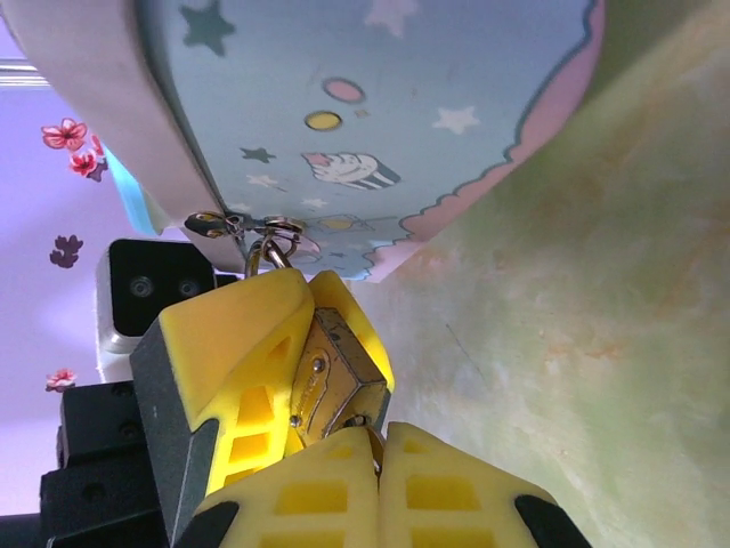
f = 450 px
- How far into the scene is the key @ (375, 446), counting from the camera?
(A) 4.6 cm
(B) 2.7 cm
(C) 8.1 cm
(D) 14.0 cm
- (C) 8.1 cm
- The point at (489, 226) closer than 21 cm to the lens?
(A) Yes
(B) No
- (A) Yes
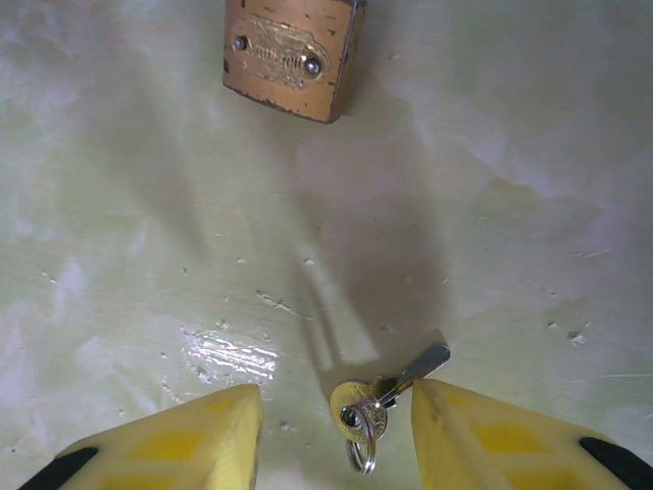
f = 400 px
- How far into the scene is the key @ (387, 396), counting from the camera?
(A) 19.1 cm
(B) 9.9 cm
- (B) 9.9 cm
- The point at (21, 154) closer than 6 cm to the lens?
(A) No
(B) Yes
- (A) No
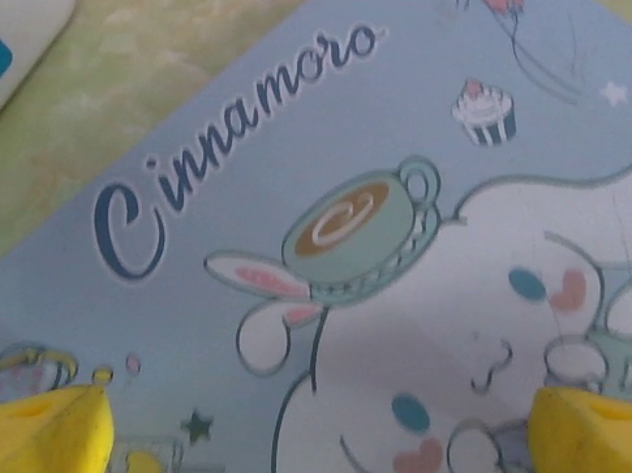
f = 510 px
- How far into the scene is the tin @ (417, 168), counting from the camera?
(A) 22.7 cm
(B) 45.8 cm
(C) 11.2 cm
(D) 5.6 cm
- (C) 11.2 cm
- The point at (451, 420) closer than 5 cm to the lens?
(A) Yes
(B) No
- (B) No
